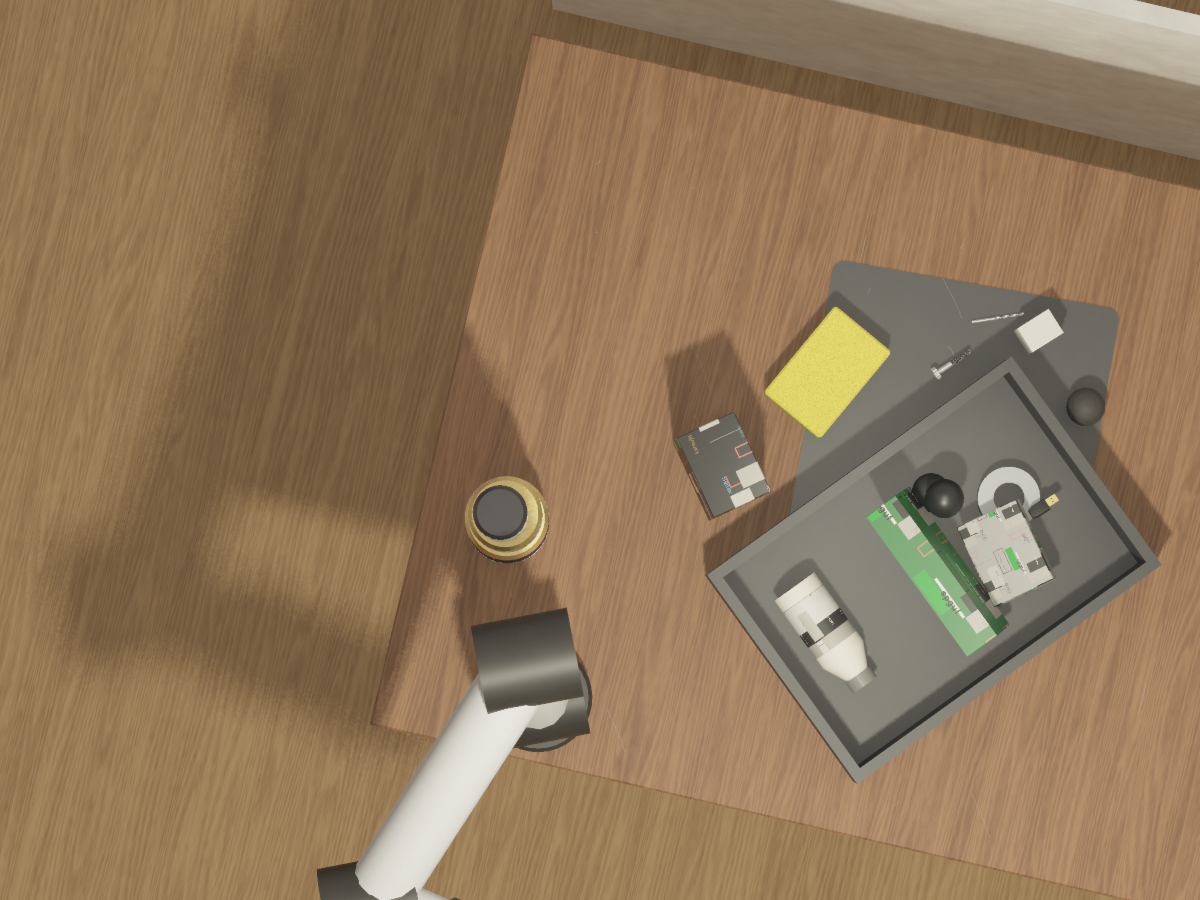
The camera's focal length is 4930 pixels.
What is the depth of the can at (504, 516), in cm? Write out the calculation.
Actual size ≈ 5.4 cm
Edge pixels: (480, 493), (520, 532)
Size in pixels = √((520 - 480)² + (532 - 493)²) = 56 px
Distance from the camera = focal length · actual size / size in pixels = 4930 · 5.4 / 56 = 475.4 cm
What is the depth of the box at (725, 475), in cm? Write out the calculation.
Actual size ≈ 8.7 cm
Edge pixels: (703, 426), (739, 505)
Size in pixels = √((739 - 703)² + (505 - 426)²) = 87 px
Distance from the camera = focal length · actual size / size in pixels = 4930 · 8.7 / 87 = 493.0 cm
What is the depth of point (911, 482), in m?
5.061
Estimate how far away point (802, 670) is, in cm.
505.4
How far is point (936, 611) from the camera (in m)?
4.950
